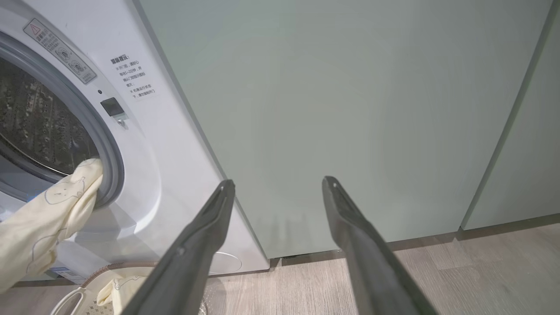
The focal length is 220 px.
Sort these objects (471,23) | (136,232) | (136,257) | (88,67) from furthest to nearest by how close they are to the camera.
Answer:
(136,257) → (136,232) → (88,67) → (471,23)

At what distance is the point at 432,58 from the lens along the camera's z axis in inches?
9.04

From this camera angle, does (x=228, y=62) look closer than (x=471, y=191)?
Yes

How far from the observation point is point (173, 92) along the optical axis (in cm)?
24.9

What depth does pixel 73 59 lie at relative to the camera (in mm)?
238

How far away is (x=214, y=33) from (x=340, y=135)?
191 mm

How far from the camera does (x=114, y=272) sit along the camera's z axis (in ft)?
1.60

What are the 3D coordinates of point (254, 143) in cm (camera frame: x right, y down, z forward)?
(-3.4, -1.9, 29.3)

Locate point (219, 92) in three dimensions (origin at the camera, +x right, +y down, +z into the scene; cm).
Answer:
(-6.9, -7.7, 24.8)

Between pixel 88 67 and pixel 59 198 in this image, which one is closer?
pixel 88 67

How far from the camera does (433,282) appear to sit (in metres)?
0.45

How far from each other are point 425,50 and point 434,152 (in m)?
0.15

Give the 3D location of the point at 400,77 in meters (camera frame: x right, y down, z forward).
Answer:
(0.139, -0.092, 0.242)

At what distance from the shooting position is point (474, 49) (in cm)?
22.3

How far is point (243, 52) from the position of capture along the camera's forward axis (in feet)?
0.73

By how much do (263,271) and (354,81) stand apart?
50.2 centimetres

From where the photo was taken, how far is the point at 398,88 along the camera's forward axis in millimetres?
250

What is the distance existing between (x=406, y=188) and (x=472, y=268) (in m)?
0.30

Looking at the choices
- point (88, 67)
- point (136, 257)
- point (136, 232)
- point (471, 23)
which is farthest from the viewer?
point (136, 257)

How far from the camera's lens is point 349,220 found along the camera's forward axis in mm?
83

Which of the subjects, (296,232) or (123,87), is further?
(296,232)

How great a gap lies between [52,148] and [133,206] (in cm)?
17.9

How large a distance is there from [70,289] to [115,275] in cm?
36.0
